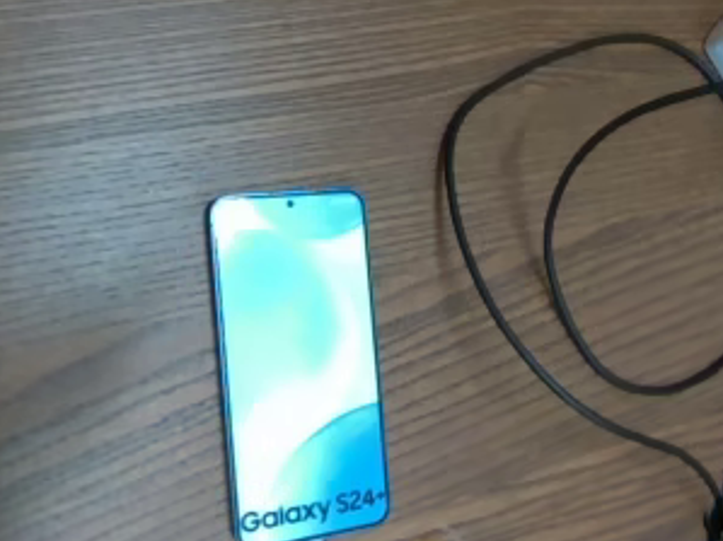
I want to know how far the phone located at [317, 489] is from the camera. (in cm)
36.4cm

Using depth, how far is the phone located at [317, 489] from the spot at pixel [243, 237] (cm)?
12.0cm

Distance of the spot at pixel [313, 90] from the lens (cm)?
37.2cm

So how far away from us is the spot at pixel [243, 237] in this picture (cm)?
34.8cm

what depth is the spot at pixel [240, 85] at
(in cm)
35.6cm

